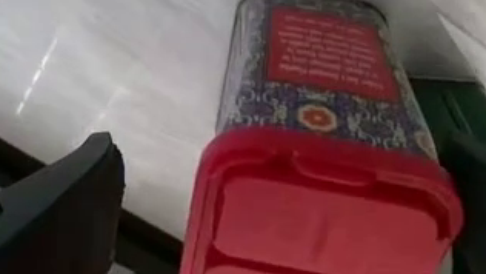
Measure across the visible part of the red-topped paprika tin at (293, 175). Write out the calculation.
True size: about 4.5 cm
Opposite edges: (200, 160), (460, 204)
Size in pixels = sqrt((460 - 200)^2 + (204 - 160)^2) = 264 px
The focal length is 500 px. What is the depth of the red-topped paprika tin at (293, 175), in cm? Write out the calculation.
Depth = focal length * true size / size in pixels = 500 * 4.5 / 264 = 8.5 cm
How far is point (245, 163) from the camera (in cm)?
8.2
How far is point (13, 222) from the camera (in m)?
0.066
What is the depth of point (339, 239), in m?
0.086
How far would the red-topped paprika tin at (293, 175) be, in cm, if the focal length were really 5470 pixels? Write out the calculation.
Depth = focal length * true size / size in pixels = 5470 * 4.5 / 264 = 93.2 cm
